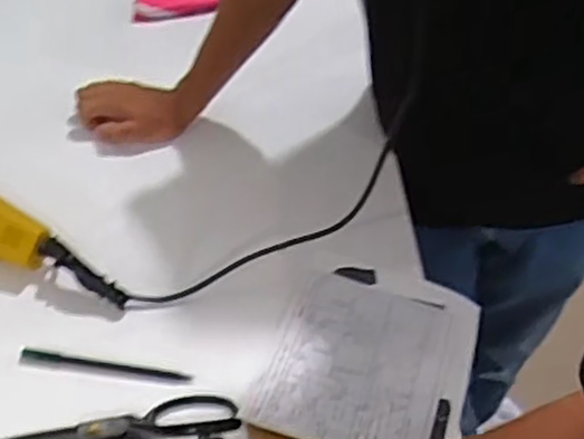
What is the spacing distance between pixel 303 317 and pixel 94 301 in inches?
8.12

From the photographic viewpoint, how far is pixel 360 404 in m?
0.714

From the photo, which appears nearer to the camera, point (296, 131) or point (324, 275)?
point (324, 275)

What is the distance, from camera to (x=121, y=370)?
2.330 ft

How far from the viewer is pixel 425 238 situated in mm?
1035

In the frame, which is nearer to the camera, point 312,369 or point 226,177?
point 312,369

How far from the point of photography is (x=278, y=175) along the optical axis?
95.3 cm

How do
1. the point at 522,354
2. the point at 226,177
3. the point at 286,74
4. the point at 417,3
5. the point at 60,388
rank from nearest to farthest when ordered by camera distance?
the point at 60,388
the point at 417,3
the point at 226,177
the point at 286,74
the point at 522,354

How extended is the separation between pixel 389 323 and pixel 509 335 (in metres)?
0.539

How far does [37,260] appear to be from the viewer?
77.3 centimetres

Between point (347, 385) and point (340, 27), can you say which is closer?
point (347, 385)

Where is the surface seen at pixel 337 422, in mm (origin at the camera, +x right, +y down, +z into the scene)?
(41, 180, 698)

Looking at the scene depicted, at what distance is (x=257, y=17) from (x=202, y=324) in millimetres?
367

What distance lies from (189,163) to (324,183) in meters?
0.168

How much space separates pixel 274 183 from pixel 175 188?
0.397 feet

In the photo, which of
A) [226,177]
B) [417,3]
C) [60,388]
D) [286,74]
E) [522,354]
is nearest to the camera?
[60,388]

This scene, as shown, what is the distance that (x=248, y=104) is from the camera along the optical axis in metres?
1.037

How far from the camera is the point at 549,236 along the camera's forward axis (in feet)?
3.486

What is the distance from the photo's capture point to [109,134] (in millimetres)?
937

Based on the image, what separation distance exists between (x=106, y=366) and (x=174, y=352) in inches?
2.56

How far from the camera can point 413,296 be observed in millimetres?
822

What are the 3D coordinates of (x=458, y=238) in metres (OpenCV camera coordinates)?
(0.216, 0.025, 1.044)

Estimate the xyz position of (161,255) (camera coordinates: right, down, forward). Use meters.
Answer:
(-0.142, 0.039, 0.847)
